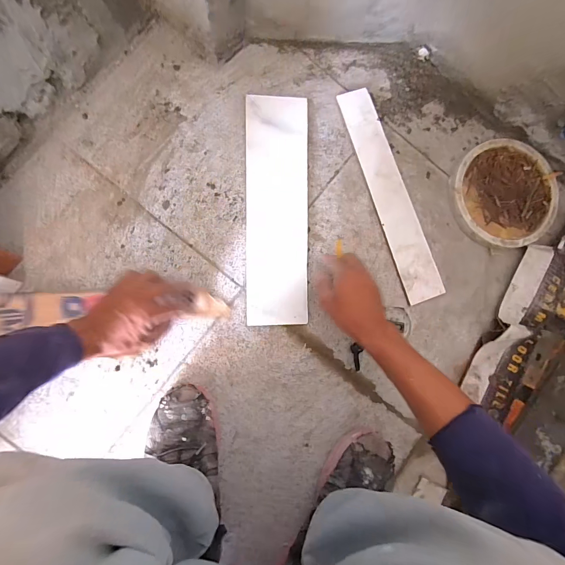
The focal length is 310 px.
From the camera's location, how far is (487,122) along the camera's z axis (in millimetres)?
586

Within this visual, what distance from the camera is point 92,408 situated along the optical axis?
485mm

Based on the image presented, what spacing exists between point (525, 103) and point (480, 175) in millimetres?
124

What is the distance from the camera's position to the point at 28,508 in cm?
13.3

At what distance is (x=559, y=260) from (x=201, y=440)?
0.677 metres

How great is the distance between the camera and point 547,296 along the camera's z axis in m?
0.549

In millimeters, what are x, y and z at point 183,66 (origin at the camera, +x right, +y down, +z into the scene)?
(-170, -373, 532)

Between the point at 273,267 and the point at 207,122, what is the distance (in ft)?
0.900

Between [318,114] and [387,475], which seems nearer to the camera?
[387,475]

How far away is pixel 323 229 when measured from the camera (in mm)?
541

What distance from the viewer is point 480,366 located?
0.539m

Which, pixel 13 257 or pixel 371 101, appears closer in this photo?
pixel 13 257

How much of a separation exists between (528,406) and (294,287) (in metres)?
0.455

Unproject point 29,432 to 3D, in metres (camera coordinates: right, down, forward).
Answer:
(-0.392, 0.234, 0.480)

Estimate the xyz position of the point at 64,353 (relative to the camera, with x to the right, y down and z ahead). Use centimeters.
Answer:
(-25.1, 8.2, 35.6)

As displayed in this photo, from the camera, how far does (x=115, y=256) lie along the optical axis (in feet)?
1.644

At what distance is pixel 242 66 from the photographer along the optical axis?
1.775 feet

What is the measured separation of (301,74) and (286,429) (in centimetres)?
62.1

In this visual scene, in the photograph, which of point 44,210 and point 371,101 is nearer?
point 44,210

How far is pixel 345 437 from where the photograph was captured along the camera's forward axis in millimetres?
505

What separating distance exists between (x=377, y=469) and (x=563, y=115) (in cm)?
63.9
